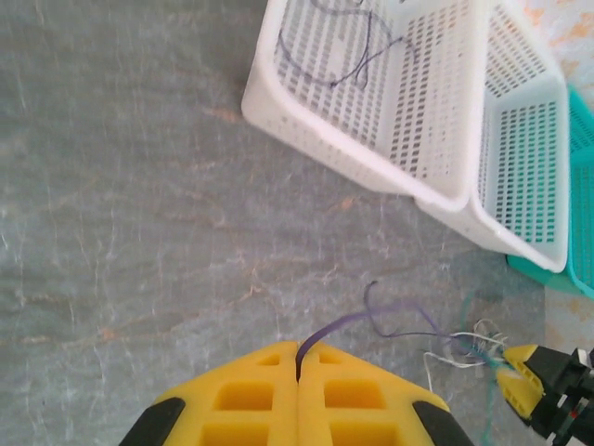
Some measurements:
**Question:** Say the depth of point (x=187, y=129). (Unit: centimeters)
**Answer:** 31.4 centimeters

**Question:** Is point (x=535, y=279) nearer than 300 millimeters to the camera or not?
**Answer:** nope

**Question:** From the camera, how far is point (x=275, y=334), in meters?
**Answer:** 0.344 meters

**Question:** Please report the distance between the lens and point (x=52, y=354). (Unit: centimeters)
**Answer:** 24.1 centimeters

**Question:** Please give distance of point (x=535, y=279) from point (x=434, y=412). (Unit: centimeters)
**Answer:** 75.1 centimeters

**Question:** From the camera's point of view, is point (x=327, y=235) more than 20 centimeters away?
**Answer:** yep

